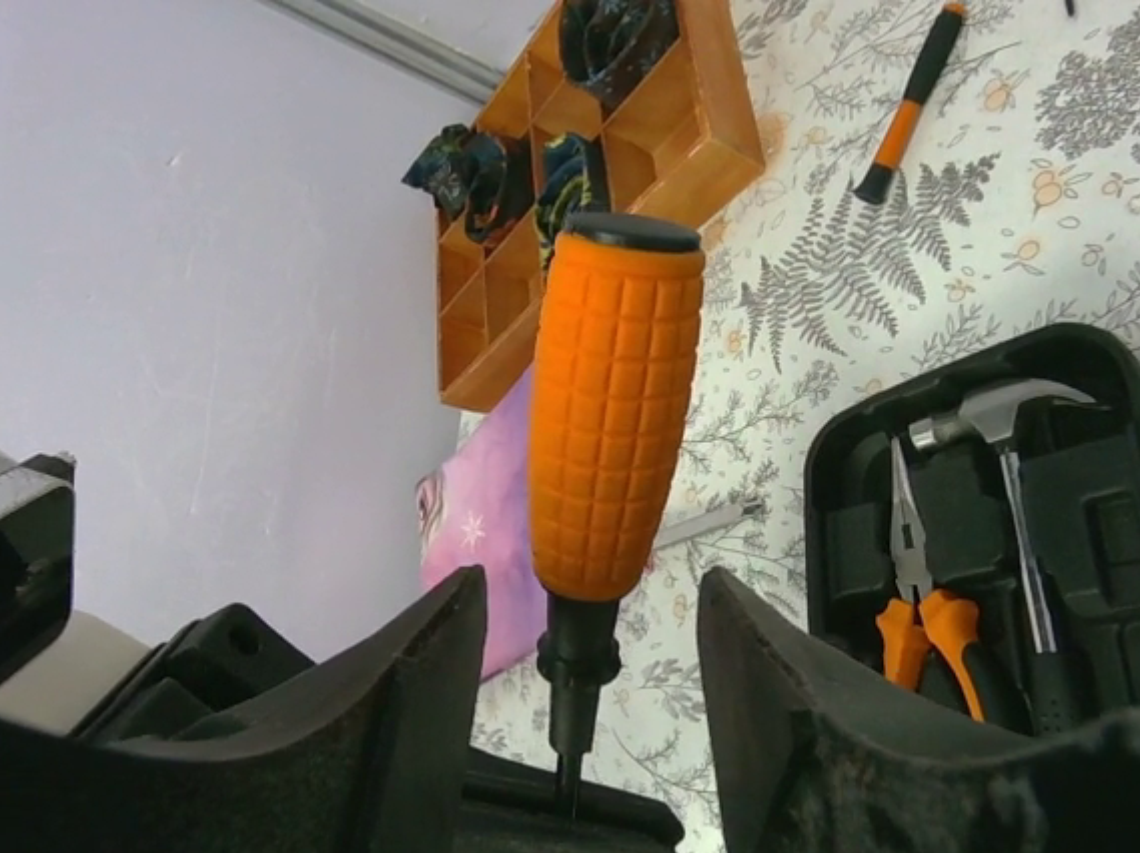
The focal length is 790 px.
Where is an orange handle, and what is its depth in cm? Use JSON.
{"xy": [616, 349], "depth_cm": 11.4}
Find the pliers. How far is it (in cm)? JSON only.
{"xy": [950, 619], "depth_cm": 30.4}
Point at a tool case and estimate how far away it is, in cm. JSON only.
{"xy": [1128, 471], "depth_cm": 26.1}
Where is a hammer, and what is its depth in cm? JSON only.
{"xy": [984, 415], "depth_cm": 30.9}
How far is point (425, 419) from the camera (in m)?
0.787
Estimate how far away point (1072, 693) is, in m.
0.270
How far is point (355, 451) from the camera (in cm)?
74.7
